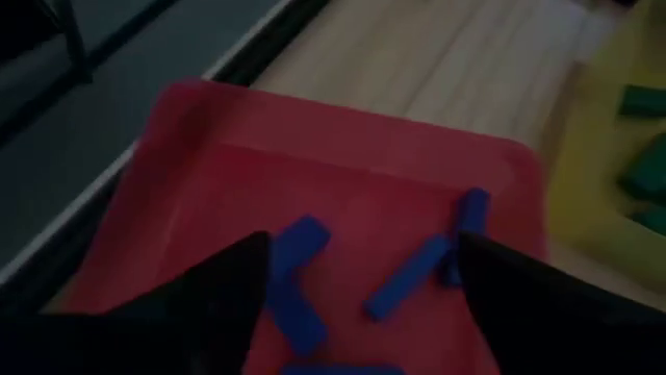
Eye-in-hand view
Query: Starting a slow downward pan at the top of the picture, which would a viewer see before the other: the green block at (643, 100) or the blue block at (412, 274)?
Result: the green block
Query: Using the usual image convention with the origin at the top-left corner, which has a smaller row index: the green block at (643, 100) or the blue block at (412, 274)?
Result: the green block
Query: Are both of these false from the camera's view: 'the green block at (643, 100) is right of the gripper' and 'the gripper is left of the green block at (643, 100)'?
Result: no
Query: If a zoomed-in crop is centered on the blue block at (412, 274) and I want it on the green block at (643, 100) instead, which way do I slide the crop, right or left?
Result: right
Query: If the right side of the image is trimmed away right up to the gripper, is the blue block at (412, 274) removed?
Result: yes
